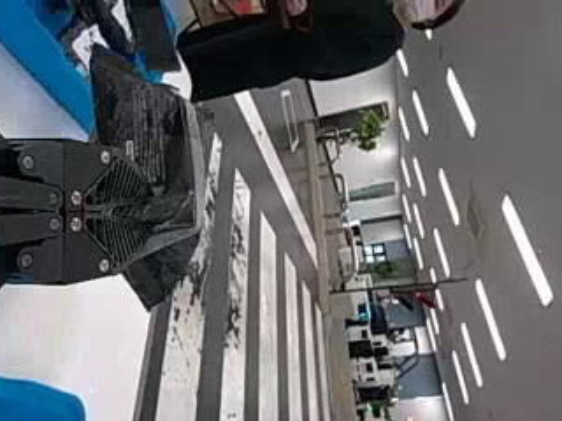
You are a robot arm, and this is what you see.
### Compared with pixel (487, 213), is pixel (232, 169) farther from the camera?
no

### Which is nearer in depth, pixel (18, 300) or pixel (420, 399)?
pixel (18, 300)

### Work out how far pixel (383, 171) is from the camera's viewpoint. Roughly is fine.
30 ft

### How far does pixel (468, 46) lie from the point of view of this shot? Roughly is fine.
17 ft

### How far is pixel (208, 232) from where the picture was taken? Roughly is fine.
9 ft

### What's the spatial distance between pixel (18, 300) and pixel (232, 169)? Roughly is fine.
11 ft

